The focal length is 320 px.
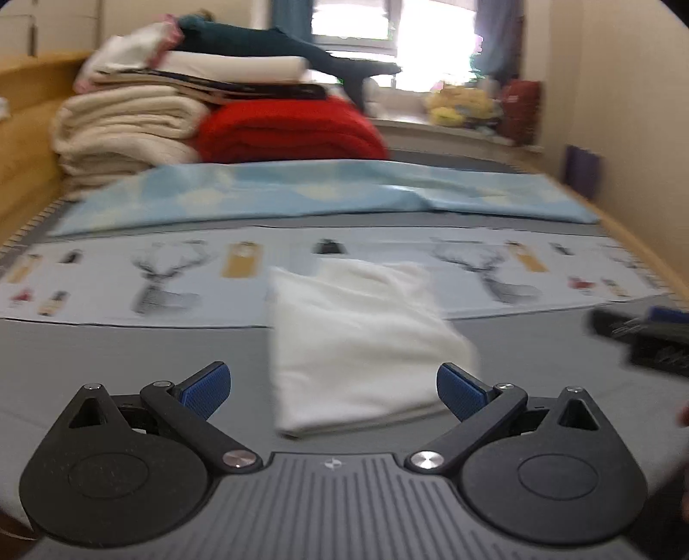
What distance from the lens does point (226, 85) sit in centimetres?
79.9

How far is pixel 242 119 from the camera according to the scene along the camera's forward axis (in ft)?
2.532

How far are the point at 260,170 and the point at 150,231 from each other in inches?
13.74

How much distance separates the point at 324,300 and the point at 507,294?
343 mm

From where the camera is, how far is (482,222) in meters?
0.772

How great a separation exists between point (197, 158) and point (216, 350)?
2.291 ft

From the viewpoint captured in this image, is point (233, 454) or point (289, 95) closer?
point (233, 454)

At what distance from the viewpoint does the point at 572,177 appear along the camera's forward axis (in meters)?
1.151

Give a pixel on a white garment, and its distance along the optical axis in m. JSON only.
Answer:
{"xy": [357, 340], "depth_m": 0.368}

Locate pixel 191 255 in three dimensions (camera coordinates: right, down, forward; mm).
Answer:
(-283, -68, 575)

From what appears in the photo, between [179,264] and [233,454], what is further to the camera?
[179,264]

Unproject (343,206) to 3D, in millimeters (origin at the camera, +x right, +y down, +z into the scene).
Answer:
(15, -202, 755)

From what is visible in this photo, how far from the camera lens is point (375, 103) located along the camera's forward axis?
1.301 metres

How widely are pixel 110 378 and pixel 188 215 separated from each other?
0.467 m

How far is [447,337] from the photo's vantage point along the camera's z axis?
37.2 cm

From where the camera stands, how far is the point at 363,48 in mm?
1736

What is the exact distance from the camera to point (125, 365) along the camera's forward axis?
355 millimetres

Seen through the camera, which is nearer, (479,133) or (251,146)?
(251,146)
